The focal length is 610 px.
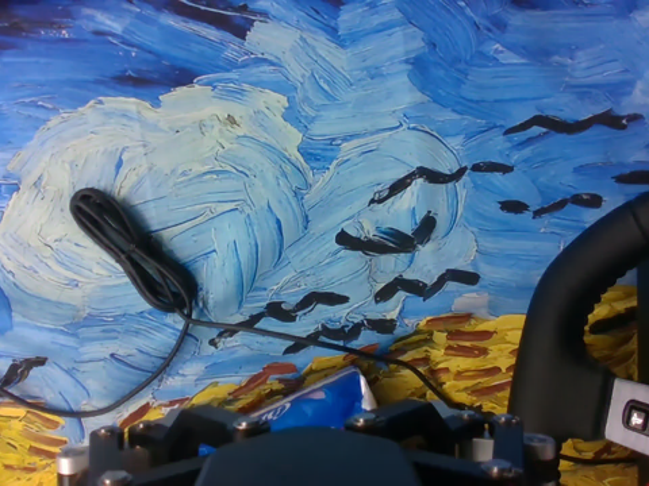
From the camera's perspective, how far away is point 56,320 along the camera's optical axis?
1.372ft

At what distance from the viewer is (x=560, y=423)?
0.33 meters

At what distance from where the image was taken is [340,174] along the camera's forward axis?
42.6cm

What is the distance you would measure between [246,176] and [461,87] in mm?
162

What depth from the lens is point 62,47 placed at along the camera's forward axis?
0.42 meters

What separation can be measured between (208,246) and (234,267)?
0.078 ft

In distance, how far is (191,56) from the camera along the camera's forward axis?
42.1 centimetres

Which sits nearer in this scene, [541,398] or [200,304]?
[541,398]

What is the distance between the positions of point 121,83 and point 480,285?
287 mm

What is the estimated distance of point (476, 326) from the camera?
43.0 centimetres

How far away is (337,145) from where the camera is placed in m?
0.42

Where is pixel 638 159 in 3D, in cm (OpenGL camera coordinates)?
(22.0, 5.8, -43.2)

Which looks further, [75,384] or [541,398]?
[75,384]

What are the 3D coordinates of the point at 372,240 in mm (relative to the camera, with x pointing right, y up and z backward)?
(34, 1, -428)

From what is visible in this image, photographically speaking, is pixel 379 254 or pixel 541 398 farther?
pixel 379 254

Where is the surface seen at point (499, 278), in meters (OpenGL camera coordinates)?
(0.123, -0.025, -0.430)

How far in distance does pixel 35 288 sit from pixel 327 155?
0.22m

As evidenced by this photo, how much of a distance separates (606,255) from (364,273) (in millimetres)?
166

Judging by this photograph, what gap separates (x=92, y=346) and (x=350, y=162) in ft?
0.72

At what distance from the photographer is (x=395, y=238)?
42.8 cm

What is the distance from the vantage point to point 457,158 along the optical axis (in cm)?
42.8
